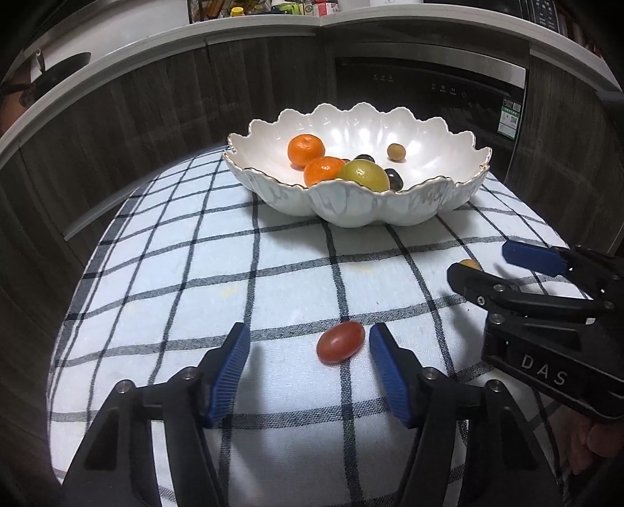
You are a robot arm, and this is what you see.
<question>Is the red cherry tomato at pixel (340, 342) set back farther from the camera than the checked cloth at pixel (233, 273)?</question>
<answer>no</answer>
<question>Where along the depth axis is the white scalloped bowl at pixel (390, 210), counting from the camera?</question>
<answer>It's 151 mm away.</answer>
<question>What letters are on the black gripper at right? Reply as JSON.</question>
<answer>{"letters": "DAS"}</answer>
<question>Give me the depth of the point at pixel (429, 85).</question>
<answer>Close to 411 mm.</answer>
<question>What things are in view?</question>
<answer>A white bowl of fruit, a small red oval fruit, a checked cloth, black grippers with blue pads, and kitchen cabinets are in view.</answer>
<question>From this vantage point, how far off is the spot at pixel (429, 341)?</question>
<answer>That's 128 mm.</answer>
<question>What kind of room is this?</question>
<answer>A kitchen</answer>
